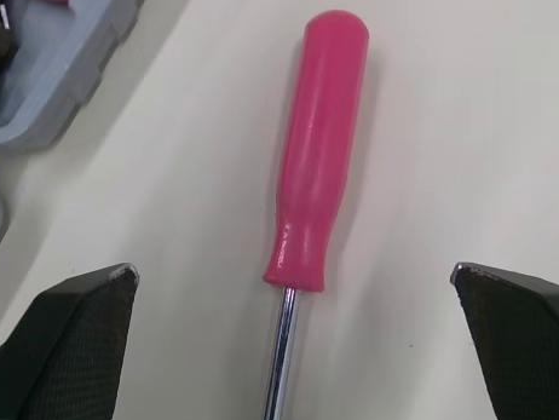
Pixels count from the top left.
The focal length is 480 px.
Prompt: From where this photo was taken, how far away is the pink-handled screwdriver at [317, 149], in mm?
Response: 140

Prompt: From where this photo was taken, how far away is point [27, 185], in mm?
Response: 155

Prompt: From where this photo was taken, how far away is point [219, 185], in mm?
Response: 156

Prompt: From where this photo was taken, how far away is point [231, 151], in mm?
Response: 158

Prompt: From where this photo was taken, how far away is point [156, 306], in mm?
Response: 147

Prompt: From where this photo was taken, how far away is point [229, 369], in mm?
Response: 143

